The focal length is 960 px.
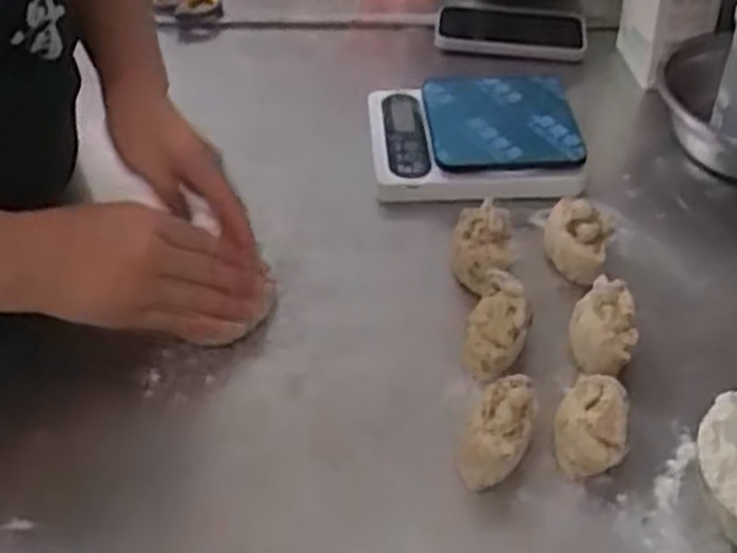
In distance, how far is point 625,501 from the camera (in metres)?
0.561

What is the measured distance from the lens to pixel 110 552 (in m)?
0.553

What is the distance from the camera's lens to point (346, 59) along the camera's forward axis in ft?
3.264

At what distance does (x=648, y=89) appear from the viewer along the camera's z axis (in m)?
0.899

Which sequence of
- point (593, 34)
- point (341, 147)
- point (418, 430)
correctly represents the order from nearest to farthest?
point (418, 430)
point (341, 147)
point (593, 34)

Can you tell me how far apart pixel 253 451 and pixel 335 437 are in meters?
0.052

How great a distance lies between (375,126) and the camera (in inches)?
32.25

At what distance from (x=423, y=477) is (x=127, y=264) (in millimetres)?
223

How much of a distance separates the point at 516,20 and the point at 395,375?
0.513 m

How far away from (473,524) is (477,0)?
63.7 centimetres

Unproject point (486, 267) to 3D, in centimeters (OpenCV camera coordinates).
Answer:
(8.2, -0.6, 66.8)

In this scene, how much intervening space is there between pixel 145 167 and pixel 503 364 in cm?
30.2

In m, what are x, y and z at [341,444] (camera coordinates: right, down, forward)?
(-0.017, 0.104, 0.593)

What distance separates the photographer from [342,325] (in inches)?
25.59

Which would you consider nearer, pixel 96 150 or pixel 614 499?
pixel 614 499

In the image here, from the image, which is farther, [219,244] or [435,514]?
[219,244]

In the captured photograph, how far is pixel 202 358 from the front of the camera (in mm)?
655

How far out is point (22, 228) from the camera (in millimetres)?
564

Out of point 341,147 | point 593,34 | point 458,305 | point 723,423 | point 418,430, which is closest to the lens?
point 723,423

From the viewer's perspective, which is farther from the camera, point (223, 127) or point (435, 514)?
point (223, 127)

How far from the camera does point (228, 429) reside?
0.609 m

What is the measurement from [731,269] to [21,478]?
0.581 metres

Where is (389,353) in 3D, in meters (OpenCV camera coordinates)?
(0.014, 0.050, 0.624)
